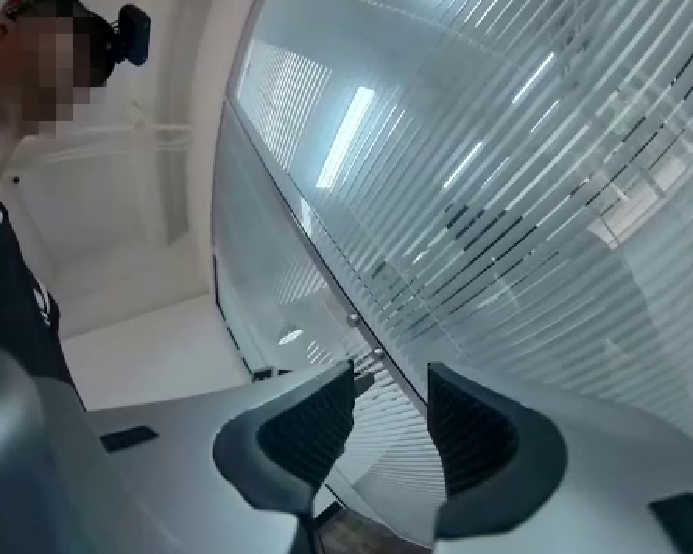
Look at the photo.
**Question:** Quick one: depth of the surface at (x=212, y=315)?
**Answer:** 224 cm

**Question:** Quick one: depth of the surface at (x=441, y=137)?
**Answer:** 28 cm

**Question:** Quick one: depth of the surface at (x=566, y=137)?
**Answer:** 17 cm

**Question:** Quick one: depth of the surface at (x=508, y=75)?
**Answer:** 19 cm

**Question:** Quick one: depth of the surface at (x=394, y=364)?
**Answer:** 47 cm

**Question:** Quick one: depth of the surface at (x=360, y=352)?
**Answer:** 55 cm

